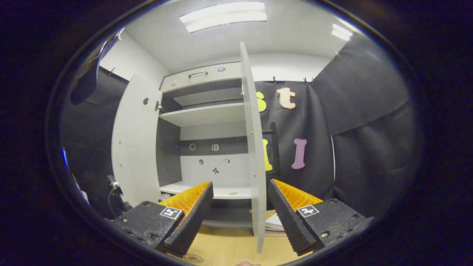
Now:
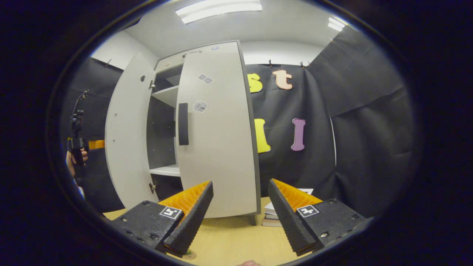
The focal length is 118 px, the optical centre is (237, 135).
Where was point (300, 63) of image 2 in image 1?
[304, 79]
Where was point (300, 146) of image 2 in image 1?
[300, 164]
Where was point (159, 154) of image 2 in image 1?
[167, 173]
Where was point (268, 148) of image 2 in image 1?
[270, 167]
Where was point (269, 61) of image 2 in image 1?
[274, 78]
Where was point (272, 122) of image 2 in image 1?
[274, 143]
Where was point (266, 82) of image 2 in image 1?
[270, 100]
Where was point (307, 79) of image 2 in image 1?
[310, 97]
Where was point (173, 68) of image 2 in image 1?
[179, 89]
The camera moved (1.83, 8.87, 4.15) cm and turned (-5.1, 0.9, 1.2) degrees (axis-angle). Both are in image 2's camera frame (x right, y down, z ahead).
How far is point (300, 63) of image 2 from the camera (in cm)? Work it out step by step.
In image 1: (304, 79)
Lens distortion: too large to triangulate
Depth by eye ~ 97.2 cm
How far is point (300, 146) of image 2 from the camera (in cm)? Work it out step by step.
In image 1: (300, 164)
Lens distortion: too large to triangulate
Depth by eye ~ 86.8 cm
